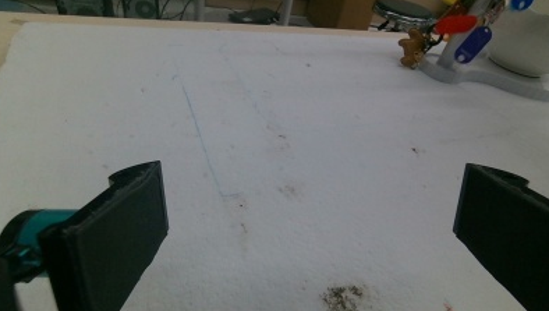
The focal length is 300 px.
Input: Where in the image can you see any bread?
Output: Not in this picture
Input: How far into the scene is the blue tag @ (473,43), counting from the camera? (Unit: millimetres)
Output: 352 millimeters
